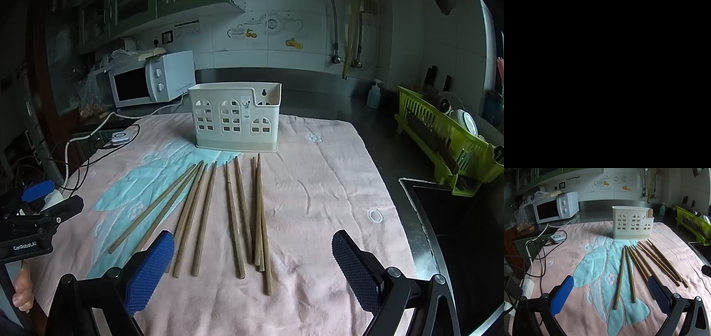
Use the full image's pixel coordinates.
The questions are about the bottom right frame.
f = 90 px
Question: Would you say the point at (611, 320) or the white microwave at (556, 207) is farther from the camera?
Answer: the white microwave at (556, 207)

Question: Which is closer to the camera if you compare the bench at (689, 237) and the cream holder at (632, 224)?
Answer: the cream holder

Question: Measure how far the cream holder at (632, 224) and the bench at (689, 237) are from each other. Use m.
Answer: 0.526 meters

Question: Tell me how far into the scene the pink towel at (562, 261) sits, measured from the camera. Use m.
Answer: 0.310 meters

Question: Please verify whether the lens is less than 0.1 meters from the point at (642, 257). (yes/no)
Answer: no

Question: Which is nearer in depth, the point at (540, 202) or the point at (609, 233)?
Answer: the point at (609, 233)

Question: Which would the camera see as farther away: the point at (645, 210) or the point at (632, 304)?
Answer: the point at (645, 210)

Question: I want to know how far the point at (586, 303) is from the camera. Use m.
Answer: 0.195 meters

